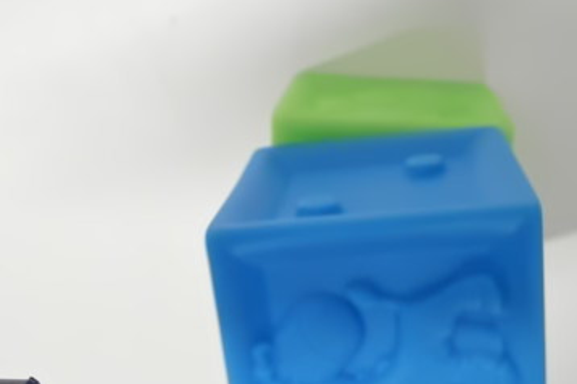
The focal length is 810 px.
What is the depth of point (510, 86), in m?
0.23
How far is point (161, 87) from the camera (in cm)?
22.8
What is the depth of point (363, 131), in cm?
17.7
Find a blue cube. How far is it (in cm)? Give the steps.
Pixel: (376, 263)
Opposite edges: (221, 331), (542, 303)
Apparent span = √((542 - 221)² + (331 - 303)²) = 322 px
Real span ≈ 5.3 cm
Depth = focal length × real span / apparent span = 810 × 5.3 / 322 = 13.3 cm
